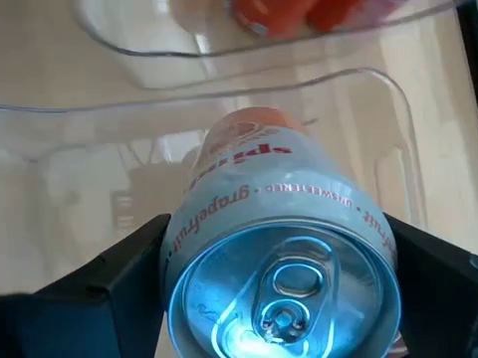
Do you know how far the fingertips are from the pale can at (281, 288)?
31 mm
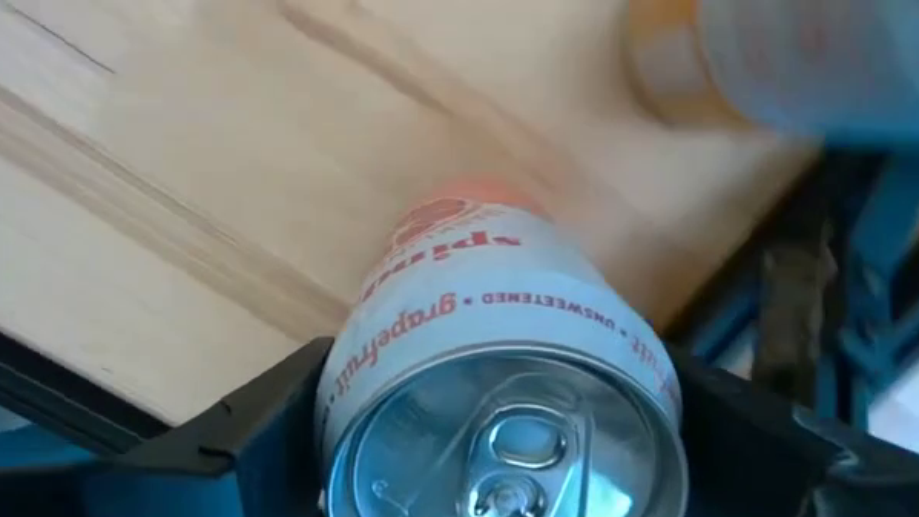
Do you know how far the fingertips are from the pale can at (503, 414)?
31 mm
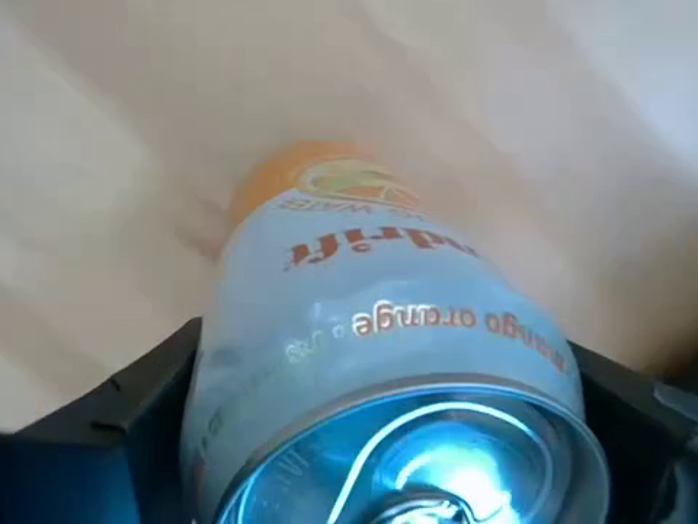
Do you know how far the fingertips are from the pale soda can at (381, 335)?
48 mm
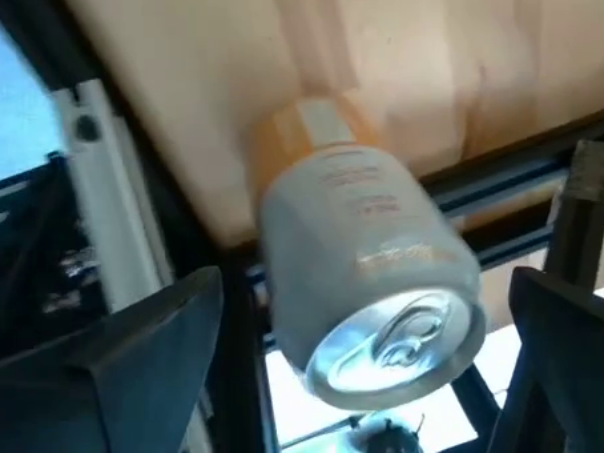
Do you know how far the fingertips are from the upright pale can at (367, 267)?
21 mm
